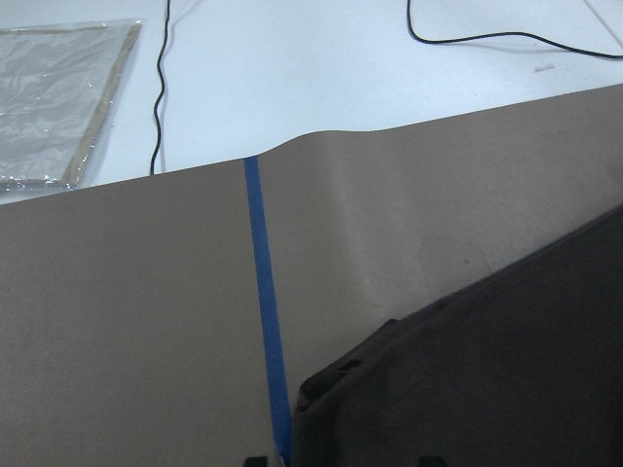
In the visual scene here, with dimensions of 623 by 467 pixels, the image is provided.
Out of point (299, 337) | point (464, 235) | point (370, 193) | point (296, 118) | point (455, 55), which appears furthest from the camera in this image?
point (455, 55)

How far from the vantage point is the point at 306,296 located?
0.272 m

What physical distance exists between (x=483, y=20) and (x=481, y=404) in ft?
1.550

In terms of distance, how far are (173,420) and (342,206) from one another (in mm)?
163

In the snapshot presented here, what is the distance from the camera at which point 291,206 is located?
0.999 feet

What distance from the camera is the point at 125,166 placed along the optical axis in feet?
1.471

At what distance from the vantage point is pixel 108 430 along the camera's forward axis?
0.794 feet

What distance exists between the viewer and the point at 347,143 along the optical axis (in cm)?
32.9

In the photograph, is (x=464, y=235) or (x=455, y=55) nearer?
(x=464, y=235)

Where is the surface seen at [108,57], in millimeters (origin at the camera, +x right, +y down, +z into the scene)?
(-247, -216, 548)

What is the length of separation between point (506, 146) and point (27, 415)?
1.125 ft

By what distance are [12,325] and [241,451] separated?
163mm

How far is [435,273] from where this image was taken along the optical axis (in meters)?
0.274

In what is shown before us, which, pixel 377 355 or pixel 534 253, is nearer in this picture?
pixel 377 355

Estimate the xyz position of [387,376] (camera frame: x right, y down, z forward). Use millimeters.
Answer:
(40, 75, 241)

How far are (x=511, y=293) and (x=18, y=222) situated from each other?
32.6 centimetres

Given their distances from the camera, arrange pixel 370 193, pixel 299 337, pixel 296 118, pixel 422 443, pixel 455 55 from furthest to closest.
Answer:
1. pixel 455 55
2. pixel 296 118
3. pixel 370 193
4. pixel 299 337
5. pixel 422 443

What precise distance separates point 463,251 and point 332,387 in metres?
0.117

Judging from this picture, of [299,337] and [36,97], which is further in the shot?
[36,97]

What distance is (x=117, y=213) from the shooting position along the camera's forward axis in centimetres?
31.1

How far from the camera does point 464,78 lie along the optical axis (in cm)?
47.9

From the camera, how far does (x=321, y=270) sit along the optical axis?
280 millimetres

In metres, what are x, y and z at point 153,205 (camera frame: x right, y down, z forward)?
(-0.109, -0.021, 0.312)
